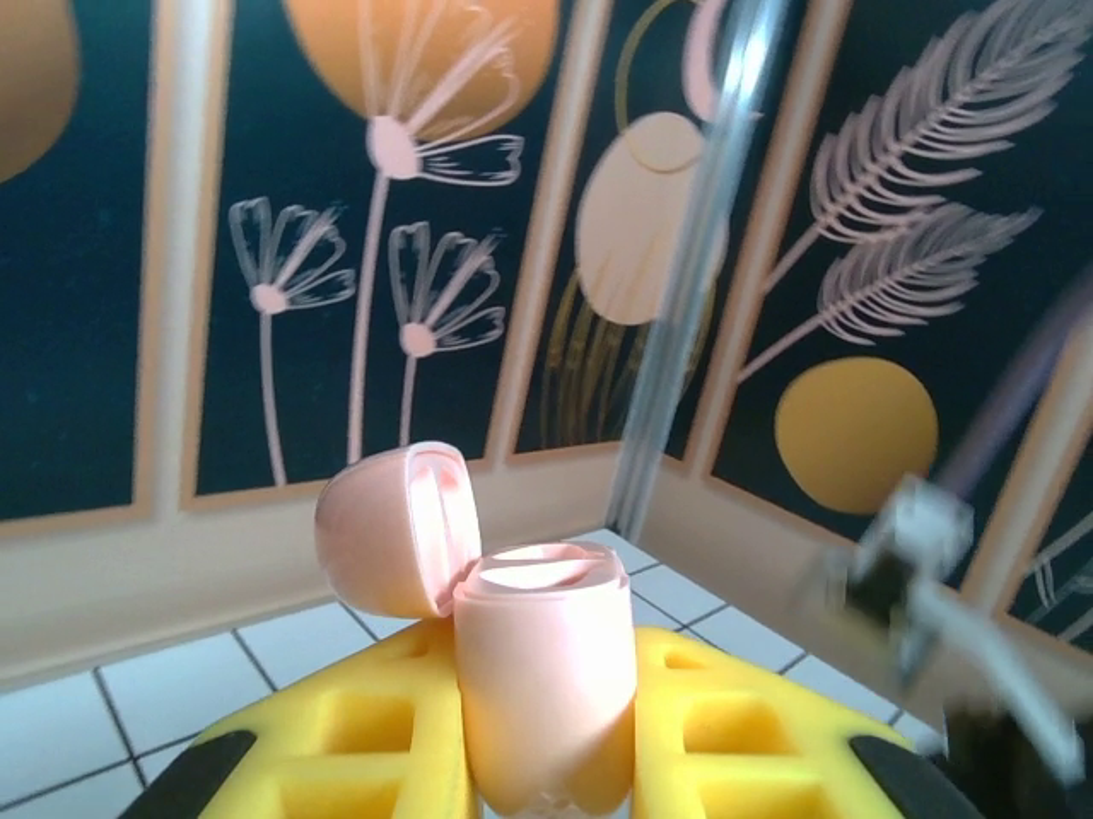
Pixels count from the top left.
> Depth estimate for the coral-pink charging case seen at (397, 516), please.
7.3 cm.
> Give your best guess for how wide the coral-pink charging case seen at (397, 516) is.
2.0 cm.
